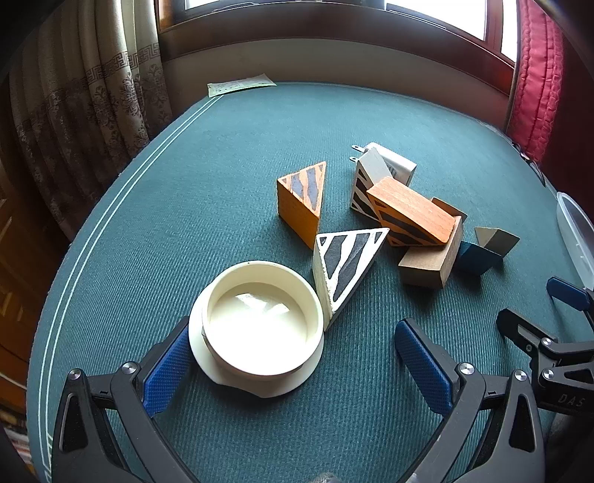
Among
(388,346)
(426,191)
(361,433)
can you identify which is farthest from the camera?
(426,191)

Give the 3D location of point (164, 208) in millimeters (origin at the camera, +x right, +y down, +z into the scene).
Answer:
(-112, -36, 167)

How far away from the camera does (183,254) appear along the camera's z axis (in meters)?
0.139

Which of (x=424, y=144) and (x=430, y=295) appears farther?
(x=424, y=144)

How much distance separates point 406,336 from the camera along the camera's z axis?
0.094 metres

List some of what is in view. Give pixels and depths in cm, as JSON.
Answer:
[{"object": "white zebra-striped wedge", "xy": [345, 266], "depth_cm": 10.0}, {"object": "orange striped wedge", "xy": [303, 197], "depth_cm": 12.6}, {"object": "brown block", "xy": [433, 260], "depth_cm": 11.0}, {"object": "green bench", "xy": [241, 156], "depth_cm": 20.9}, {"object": "white round cup", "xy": [260, 320], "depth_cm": 9.3}]

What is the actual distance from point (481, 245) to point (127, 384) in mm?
231

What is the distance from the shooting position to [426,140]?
251mm

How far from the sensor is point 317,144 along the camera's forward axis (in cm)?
22.5

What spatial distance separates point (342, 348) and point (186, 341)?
0.251 feet

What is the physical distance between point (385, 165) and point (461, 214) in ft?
0.215

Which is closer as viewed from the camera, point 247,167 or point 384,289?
point 384,289

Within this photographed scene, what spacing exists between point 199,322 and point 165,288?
45 mm

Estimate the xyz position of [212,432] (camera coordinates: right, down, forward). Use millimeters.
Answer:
(-40, 86, 77)

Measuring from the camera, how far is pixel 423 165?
0.209m

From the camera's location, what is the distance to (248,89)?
38.6 centimetres

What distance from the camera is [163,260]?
136 mm

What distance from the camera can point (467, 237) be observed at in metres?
0.149
